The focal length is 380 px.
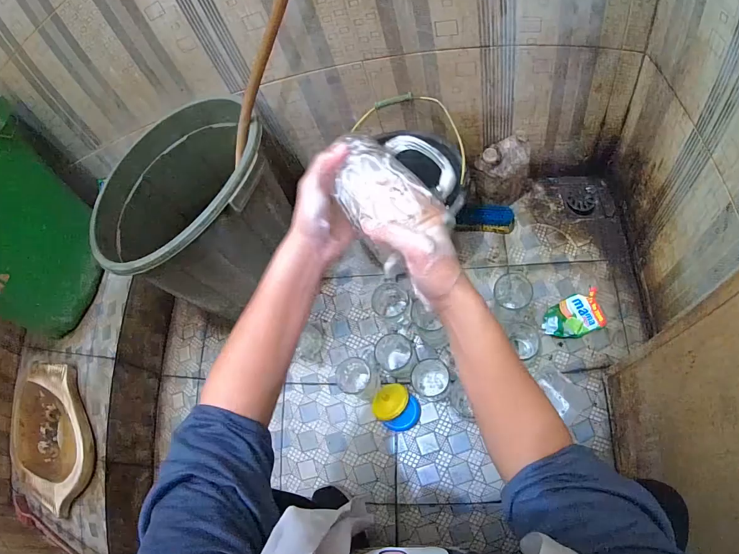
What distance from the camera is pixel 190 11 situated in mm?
510

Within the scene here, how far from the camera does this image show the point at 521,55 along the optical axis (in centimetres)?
58.6

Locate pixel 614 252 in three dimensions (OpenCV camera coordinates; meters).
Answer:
(0.570, -0.060, 0.762)

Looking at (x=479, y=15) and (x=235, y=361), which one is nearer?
(x=235, y=361)

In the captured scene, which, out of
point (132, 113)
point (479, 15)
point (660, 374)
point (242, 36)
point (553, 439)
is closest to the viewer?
point (553, 439)

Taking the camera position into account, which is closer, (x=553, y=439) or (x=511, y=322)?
(x=553, y=439)

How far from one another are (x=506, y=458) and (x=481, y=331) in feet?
0.44

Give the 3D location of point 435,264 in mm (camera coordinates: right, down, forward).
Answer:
(50, -9, 289)

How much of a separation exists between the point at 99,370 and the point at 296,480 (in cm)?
56.3

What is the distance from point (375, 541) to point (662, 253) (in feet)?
2.65

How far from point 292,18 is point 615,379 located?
0.86m

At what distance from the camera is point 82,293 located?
78.6 centimetres

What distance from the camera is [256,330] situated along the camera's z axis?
13.89 inches

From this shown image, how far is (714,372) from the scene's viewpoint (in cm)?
27.6

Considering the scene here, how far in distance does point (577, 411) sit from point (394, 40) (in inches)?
30.86

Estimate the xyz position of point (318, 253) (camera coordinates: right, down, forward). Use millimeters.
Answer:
(-49, -22, 362)

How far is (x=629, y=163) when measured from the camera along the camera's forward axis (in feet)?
2.29

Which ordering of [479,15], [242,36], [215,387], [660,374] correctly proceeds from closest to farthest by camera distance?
[215,387] → [660,374] → [479,15] → [242,36]

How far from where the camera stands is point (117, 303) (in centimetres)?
82.2

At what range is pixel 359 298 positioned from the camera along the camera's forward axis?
86.9 centimetres

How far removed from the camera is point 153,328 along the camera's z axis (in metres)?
0.93

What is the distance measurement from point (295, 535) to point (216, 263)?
0.52 m
